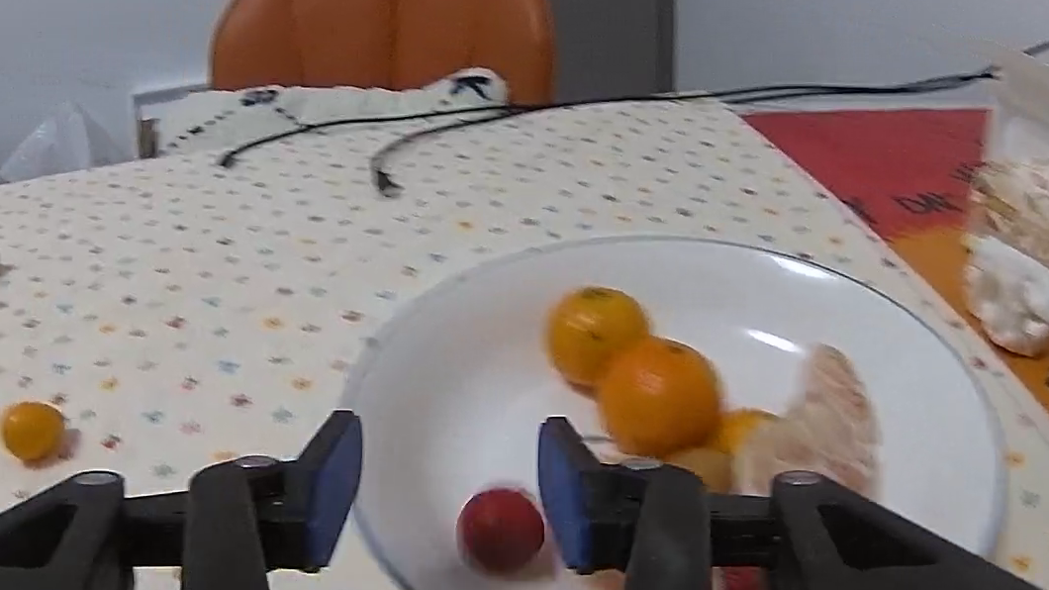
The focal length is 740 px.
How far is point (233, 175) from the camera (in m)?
0.531
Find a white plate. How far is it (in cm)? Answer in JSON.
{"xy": [455, 387], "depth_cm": 26.2}
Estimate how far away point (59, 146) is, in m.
1.538
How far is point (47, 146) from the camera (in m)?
1.527
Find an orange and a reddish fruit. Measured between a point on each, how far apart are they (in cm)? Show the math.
Orange: pixel (593, 325), depth ≈ 26.0 cm
Reddish fruit: pixel (500, 526), depth ≈ 19.1 cm
Gap in the image plane ≈ 6.1 cm
Depth gap = 26.0 - 19.1 = 6.9 cm
Distance = √(gap in the image plane² + depth gap²) = √(6.1² + 6.9²) = 9.2 cm
